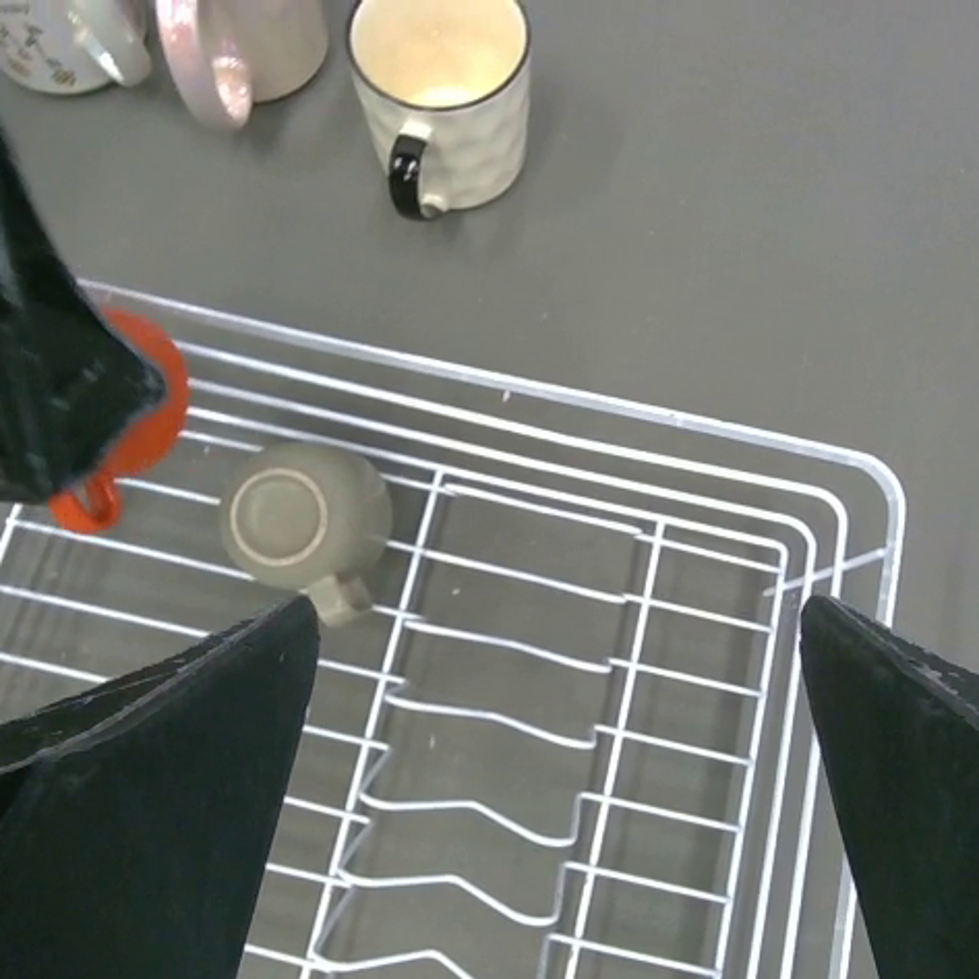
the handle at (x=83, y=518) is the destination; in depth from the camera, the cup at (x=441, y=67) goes closer
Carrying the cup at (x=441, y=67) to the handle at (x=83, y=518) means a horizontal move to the left in the frame.
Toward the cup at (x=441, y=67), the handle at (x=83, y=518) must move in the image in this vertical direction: up.
